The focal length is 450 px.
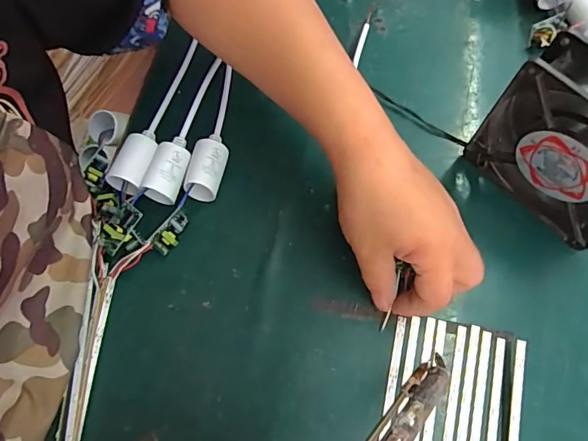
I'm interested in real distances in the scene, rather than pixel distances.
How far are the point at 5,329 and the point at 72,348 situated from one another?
42mm

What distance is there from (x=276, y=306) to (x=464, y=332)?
139mm

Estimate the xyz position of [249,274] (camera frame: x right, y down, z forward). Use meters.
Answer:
(-0.034, 0.042, 0.344)

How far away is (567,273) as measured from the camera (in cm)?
34.5

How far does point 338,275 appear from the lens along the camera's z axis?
34.2 cm

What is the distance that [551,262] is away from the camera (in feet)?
1.142

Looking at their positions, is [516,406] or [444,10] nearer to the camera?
[516,406]

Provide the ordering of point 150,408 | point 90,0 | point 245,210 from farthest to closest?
point 245,210 > point 150,408 > point 90,0

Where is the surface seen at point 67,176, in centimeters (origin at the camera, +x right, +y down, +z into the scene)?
(-15.5, -3.0, 30.6)

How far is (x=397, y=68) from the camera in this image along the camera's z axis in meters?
0.416

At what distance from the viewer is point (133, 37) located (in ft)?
1.094

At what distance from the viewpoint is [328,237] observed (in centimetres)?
35.5

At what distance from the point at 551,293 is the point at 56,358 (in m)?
0.358

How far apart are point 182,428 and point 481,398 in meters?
0.210

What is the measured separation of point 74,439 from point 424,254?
0.853ft

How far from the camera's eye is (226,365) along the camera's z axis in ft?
1.055

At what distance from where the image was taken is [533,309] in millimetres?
335

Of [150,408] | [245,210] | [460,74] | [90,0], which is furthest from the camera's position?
[460,74]

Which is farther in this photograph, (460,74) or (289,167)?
(460,74)

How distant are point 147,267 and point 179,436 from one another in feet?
0.399

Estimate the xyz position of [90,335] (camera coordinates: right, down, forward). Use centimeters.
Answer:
(-14.8, 8.3, 32.4)

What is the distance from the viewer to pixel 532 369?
1.048 ft

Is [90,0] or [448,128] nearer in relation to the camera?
[90,0]
